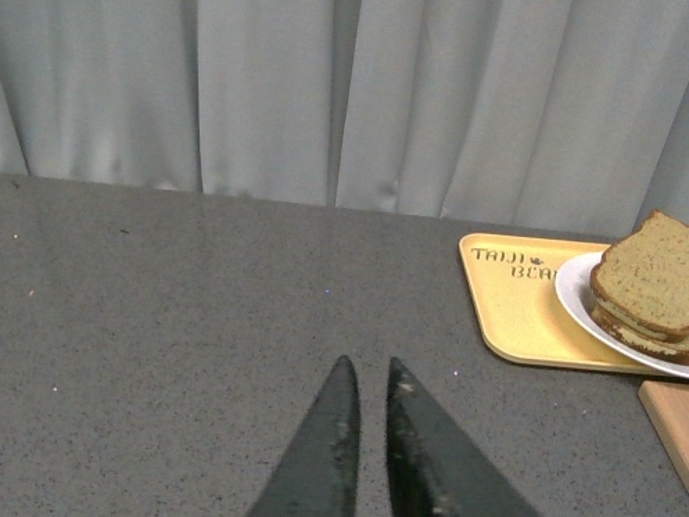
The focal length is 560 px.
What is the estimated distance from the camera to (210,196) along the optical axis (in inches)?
30.06

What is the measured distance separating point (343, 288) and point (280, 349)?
0.402 feet

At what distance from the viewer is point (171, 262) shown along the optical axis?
24.09 inches

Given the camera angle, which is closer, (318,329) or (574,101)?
(318,329)

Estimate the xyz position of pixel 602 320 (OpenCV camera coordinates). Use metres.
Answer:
(0.247, 0.060, 0.542)

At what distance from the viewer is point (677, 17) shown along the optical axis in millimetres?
605

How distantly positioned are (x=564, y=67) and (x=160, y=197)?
1.740ft

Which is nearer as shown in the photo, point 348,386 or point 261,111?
point 348,386

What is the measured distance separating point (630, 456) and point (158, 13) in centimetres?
65.4

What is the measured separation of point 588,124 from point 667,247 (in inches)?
7.46

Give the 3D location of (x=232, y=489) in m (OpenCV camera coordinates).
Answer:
(-0.078, 0.160, 0.373)

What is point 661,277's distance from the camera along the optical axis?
539 mm

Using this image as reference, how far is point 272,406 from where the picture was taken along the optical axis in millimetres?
444

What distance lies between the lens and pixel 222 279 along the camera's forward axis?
0.595 m

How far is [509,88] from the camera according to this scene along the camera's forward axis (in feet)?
2.111

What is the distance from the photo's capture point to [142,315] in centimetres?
52.7

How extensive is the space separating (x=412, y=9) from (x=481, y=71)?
10.6cm

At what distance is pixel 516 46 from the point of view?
618 mm

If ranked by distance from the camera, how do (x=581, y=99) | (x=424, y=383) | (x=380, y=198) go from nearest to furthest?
(x=424, y=383), (x=581, y=99), (x=380, y=198)

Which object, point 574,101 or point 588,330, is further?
point 574,101

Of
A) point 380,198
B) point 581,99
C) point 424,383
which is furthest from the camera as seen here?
point 380,198

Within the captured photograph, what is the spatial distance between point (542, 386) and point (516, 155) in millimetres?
309

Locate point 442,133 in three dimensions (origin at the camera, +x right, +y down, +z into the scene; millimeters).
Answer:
(120, -152, 689)
